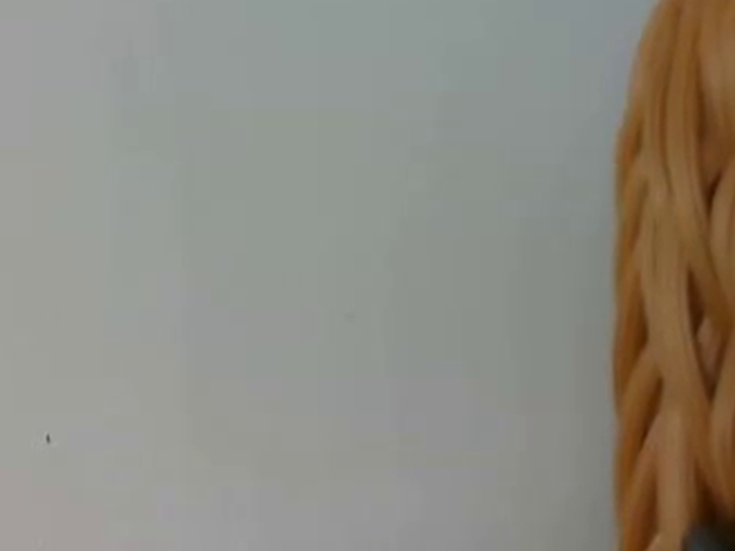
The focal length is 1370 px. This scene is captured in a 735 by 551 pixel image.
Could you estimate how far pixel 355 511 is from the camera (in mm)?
232

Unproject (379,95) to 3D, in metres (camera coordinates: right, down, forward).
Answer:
(0.002, -0.031, 0.237)

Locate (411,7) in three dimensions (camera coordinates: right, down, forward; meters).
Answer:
(0.008, -0.047, 0.240)

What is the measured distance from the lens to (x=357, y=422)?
233mm

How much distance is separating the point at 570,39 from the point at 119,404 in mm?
107

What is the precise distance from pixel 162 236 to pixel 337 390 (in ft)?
0.131

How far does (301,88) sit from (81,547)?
0.271 feet

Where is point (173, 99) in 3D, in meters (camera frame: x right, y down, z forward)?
(-0.031, -0.029, 0.221)

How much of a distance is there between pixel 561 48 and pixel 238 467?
9.7 centimetres

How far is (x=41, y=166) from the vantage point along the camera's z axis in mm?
210

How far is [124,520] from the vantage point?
21.4 cm

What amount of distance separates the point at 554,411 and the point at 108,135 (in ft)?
0.307

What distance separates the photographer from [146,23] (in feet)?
0.718

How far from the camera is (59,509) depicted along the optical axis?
209 millimetres

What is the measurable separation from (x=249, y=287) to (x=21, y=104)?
47mm

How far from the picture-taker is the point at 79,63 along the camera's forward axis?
0.701 ft

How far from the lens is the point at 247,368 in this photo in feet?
0.737

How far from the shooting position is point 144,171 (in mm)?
218
